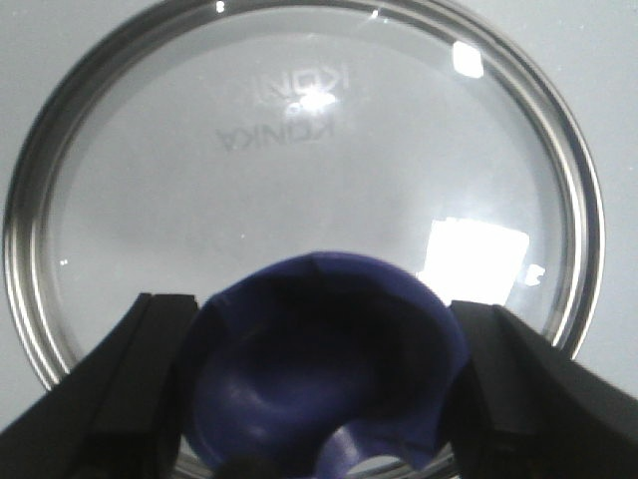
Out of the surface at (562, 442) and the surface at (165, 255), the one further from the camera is the surface at (165, 255).
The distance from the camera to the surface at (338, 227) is 157 mm.
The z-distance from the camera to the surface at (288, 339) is 92 mm.
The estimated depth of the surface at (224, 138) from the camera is 148 mm.
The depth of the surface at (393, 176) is 153 mm.
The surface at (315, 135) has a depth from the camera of 149 mm.
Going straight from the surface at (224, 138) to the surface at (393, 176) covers 53 mm.
